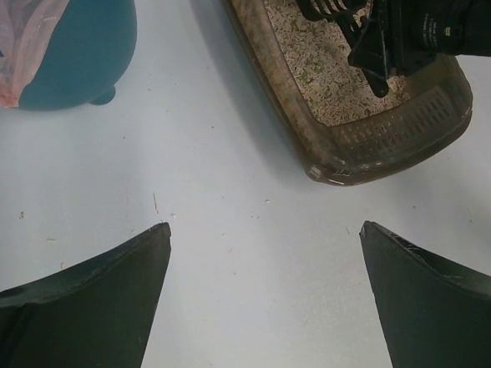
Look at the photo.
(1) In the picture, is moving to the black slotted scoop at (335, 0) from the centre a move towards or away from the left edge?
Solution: away from
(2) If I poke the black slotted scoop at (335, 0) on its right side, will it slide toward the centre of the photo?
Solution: yes
